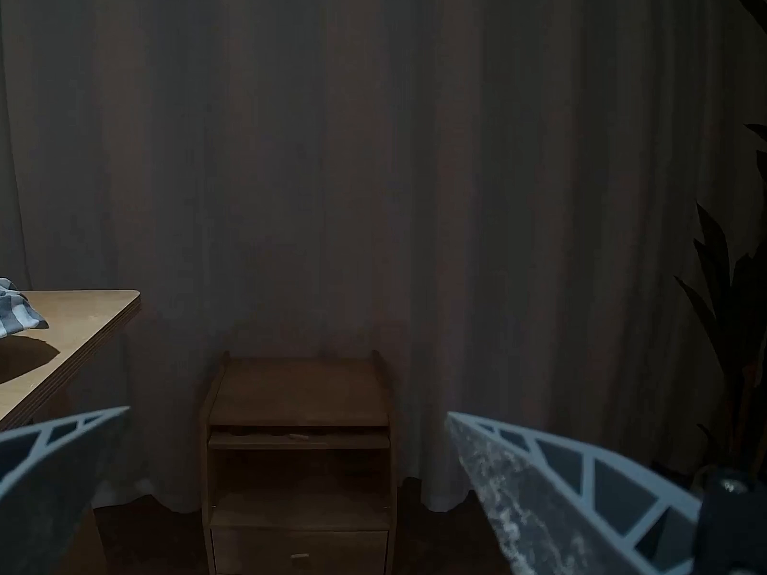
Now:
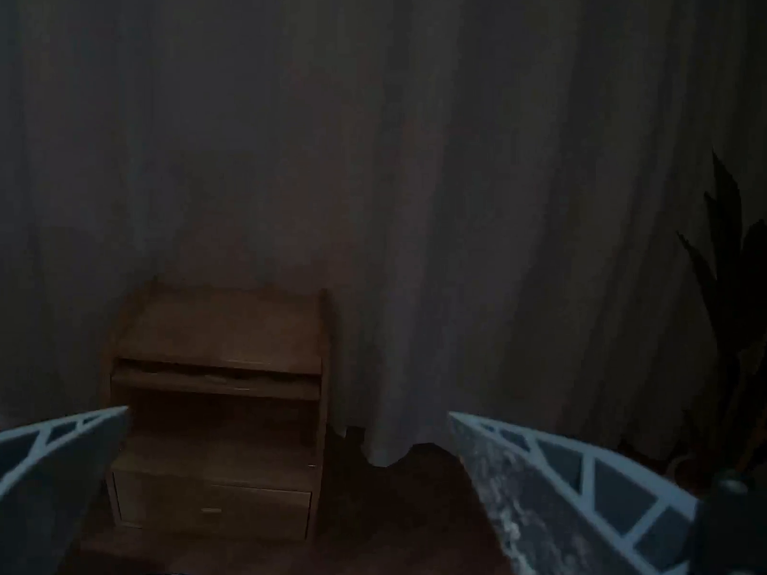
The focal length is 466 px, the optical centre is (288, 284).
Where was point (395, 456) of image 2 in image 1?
[454, 501]
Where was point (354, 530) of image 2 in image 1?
[426, 566]
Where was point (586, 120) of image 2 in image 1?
[587, 190]
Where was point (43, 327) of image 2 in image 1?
[130, 403]
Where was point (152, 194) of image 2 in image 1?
[226, 282]
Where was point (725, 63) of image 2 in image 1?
[702, 124]
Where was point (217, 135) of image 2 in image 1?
[279, 230]
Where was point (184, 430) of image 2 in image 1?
[267, 487]
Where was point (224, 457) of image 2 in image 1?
[307, 507]
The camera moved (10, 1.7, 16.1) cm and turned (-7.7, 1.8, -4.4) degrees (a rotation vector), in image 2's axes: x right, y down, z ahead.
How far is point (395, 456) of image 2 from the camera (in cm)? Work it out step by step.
Match in image 1: (454, 501)
Lens distortion: too large to triangulate
Estimated depth ≈ 111.8 cm
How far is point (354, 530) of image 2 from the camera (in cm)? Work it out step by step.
Match in image 1: (426, 566)
Lens distortion: too large to triangulate
Estimated depth ≈ 93.8 cm
